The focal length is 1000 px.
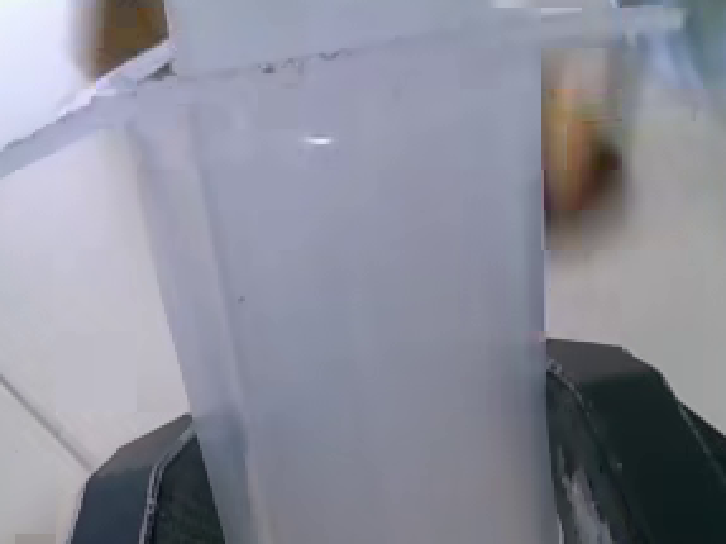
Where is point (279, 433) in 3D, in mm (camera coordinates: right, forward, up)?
(-7, 85, -14)

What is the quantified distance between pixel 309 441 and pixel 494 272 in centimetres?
2.1

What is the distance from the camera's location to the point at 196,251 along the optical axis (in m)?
0.081

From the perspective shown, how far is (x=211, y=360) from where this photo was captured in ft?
0.276

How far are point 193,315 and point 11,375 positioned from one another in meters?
0.388

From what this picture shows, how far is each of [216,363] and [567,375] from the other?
0.030 metres

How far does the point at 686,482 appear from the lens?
7.0 centimetres

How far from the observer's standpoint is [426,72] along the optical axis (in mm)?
79

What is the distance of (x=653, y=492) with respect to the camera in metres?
0.069

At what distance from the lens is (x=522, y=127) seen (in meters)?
0.082

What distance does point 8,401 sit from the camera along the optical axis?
42.8 centimetres

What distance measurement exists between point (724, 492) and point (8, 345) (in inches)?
16.98

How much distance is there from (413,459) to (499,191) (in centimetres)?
2.4

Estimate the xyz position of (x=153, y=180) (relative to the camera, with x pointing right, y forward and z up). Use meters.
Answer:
(-0.017, 0.080, 0.007)

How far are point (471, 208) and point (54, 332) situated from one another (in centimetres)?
41.3

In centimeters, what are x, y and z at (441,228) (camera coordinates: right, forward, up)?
(0.6, 8.2, 0.3)

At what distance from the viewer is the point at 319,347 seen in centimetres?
8.3

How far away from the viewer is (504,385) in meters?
0.087
